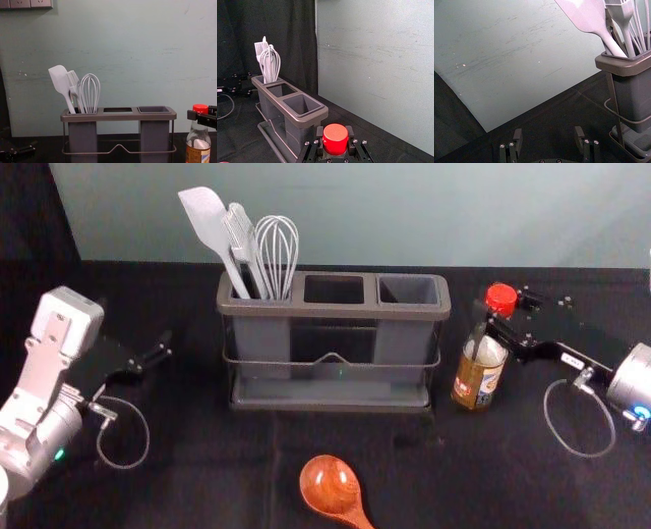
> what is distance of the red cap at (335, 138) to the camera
Roughly 0.133 m.
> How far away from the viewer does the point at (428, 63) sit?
Roughly 0.527 m.
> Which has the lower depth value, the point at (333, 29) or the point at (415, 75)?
The point at (415, 75).
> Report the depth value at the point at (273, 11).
Roughly 0.802 m.
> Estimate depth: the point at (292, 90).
Roughly 0.290 m.
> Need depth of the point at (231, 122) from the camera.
Roughly 0.417 m.
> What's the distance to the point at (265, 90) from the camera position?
Roughly 0.273 m.
